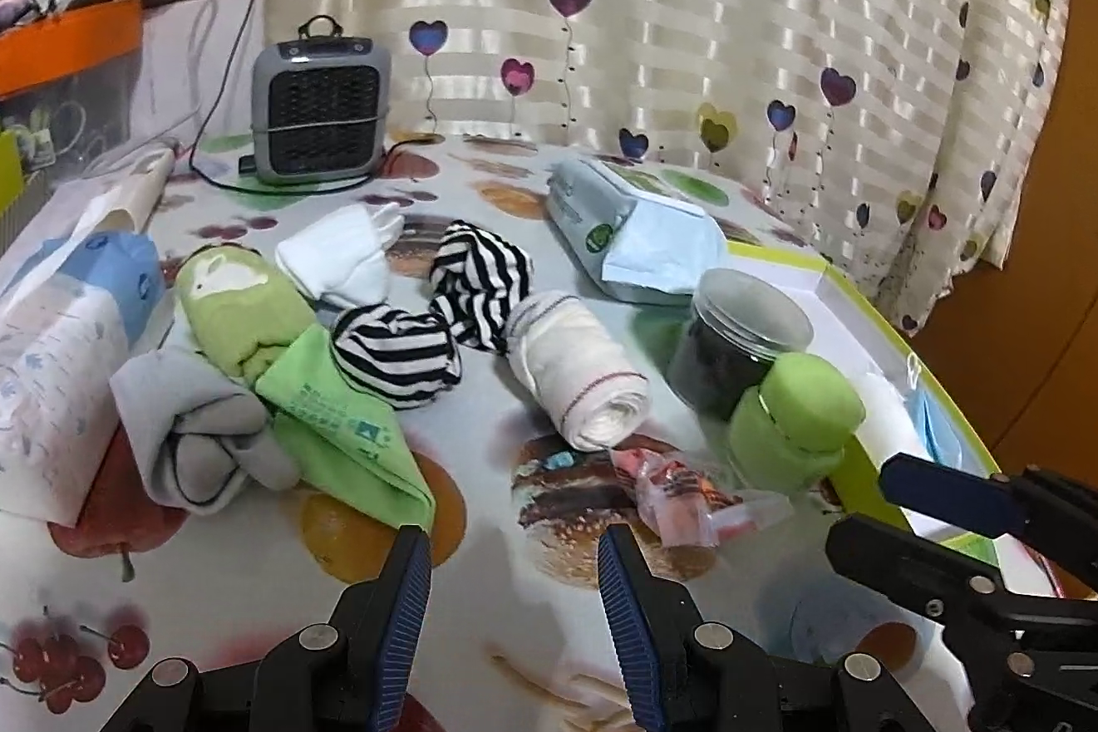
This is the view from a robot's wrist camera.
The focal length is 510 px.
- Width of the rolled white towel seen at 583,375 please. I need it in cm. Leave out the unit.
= 4.4
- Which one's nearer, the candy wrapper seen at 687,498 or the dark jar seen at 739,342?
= candy wrapper
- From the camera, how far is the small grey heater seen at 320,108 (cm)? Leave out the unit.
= 34.7
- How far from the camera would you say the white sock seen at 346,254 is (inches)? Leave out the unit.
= 9.9
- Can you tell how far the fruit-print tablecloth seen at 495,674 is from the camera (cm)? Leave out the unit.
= 15.5
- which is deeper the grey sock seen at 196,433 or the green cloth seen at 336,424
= green cloth
